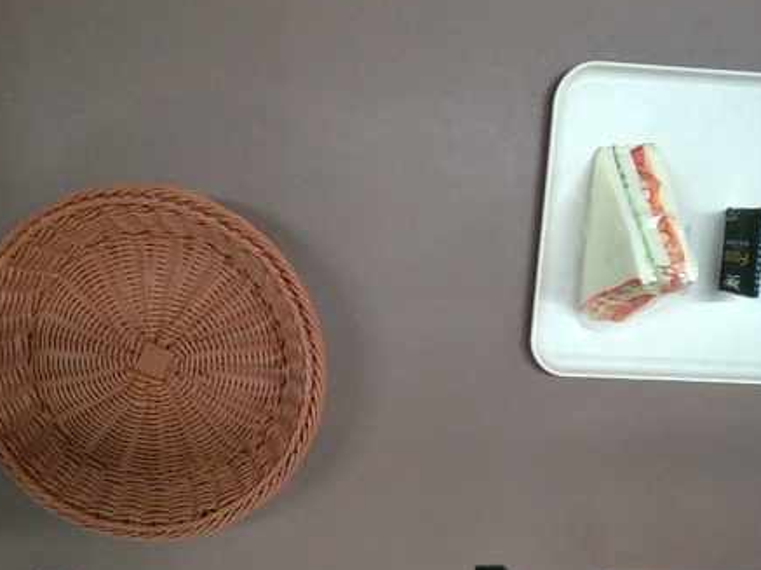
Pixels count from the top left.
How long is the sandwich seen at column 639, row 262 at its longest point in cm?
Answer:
14.0 cm
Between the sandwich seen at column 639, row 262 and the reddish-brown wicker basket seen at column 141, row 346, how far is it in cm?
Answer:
40.7 cm
